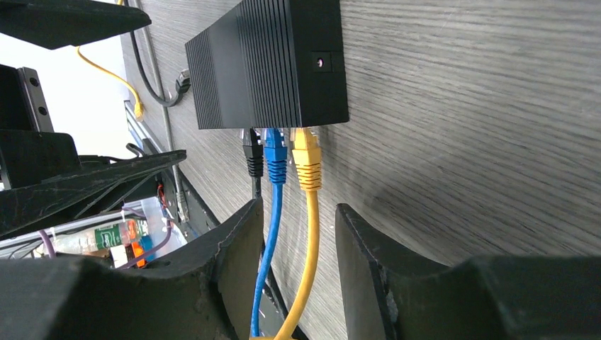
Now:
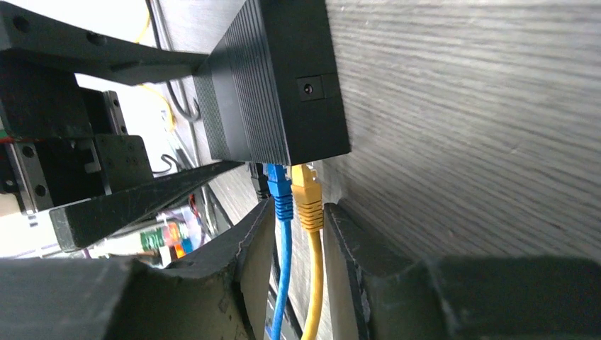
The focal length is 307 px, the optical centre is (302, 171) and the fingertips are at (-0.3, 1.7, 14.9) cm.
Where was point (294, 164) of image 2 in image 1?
[302, 125]
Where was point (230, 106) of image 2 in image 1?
[232, 75]
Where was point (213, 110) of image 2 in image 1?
[208, 81]
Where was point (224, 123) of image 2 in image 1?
[221, 93]
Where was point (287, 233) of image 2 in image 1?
[278, 196]
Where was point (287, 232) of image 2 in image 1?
[278, 195]
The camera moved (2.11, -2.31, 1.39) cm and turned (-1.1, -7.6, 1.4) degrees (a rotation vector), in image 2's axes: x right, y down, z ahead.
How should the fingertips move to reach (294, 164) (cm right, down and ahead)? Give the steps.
Same point in image 1: (302, 125)
Lens distortion: small
Without the rotation = (302, 125) rotated by (1.1, 7.6, -1.4) degrees = (342, 118)
Disparity in x = 342 - 294 = 48 px
Pixels from centre = 342 - 302 = 40 px
Depth = (focal length * move right - pixels from centre * move ahead) / disparity = (307 * 2.11 - 40 * 1.39) / 48 = (647.77 - 55.6) / 48 = 592.17 / 48 = 12.3 cm
Right of the camera = (x - centre x) * depth / focal length = (294 - 302) * 12.3 / 307 = -0.3 cm
Down from the camera = (y - centre y) * depth / focal length = (164 - 171) * 12.3 / 307 = -0.3 cm
Offset = (right, down, depth) - fingertips = (-0.3, -0.3, 12.3) - (-0.3, 1.7, 14.9) = (0.0, -2.0, -2.6) cm
Between the fingers? no
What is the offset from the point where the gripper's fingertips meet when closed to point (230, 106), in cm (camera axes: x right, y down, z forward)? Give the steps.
Same point in image 1: (232, 75)
Lens distortion: small
Without the rotation = (232, 75) rotated by (1.1, 7.6, -1.4) degrees = (271, 72)
Disparity in x = 271 - 230 = 41 px
Pixels from centre = 271 - 302 = -31 px
Depth = (focal length * move right - pixels from centre * move ahead) / disparity = (307 * 2.11 - (-31) * 1.39) / 41 = (647.77 - (-43.09)) / 41 = 690.86 / 41 = 16.9 cm
Right of the camera = (x - centre x) * depth / focal length = (230 - 302) * 16.9 / 307 = -4.0 cm
Down from the camera = (y - centre y) * depth / focal length = (106 - 171) * 16.9 / 307 = -3.6 cm
Offset = (right, down, depth) - fingertips = (-4.0, -3.6, 16.9) - (-0.3, 1.7, 14.9) = (-3.7, -5.3, 2.0) cm
Between the fingers? no
